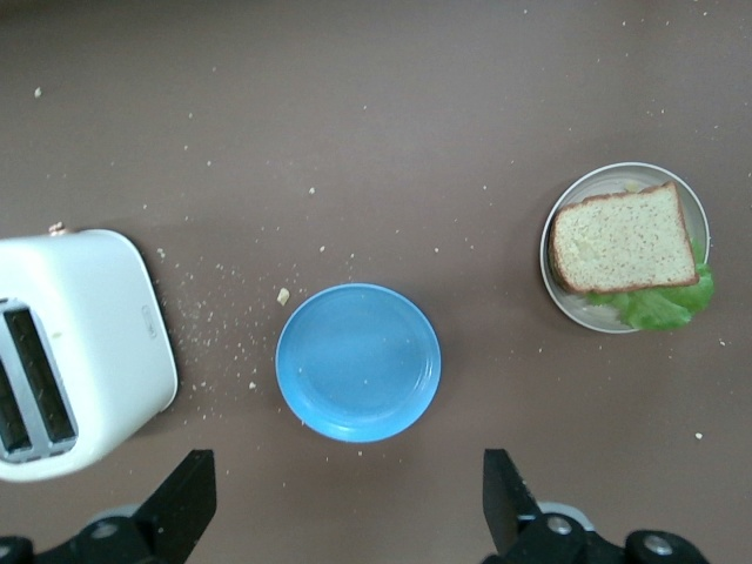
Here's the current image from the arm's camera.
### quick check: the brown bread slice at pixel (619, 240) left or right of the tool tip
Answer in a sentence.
To center on the brown bread slice at pixel (619, 240), the arm must translate right.

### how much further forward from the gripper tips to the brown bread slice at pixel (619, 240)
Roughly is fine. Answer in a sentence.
Measured along the approach axis, the fingertips are short of the brown bread slice at pixel (619, 240) by 13 inches.

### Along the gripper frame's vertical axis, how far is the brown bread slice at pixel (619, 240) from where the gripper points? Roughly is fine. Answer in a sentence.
In the gripper's own frame, the vertical correction needed to align with the brown bread slice at pixel (619, 240) is 3 inches up.

